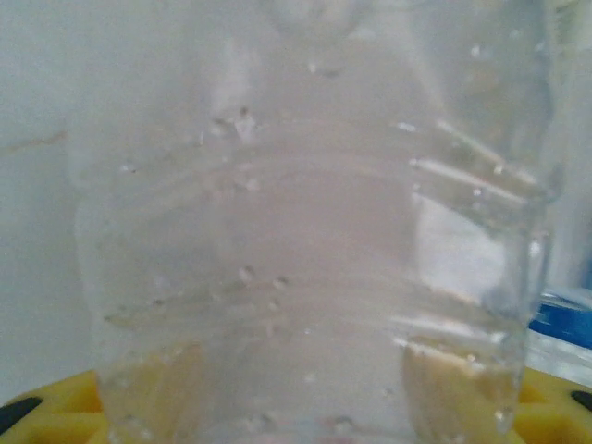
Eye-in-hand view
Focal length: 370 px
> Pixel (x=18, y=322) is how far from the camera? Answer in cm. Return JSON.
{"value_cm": 10.3}
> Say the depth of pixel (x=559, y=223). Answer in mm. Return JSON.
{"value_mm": 247}
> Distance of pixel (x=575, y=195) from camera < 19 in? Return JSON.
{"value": true}
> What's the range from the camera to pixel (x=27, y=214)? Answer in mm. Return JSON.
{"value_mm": 100}
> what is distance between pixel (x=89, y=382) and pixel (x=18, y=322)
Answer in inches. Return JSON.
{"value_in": 2.0}
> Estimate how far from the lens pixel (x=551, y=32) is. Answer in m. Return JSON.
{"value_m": 0.224}
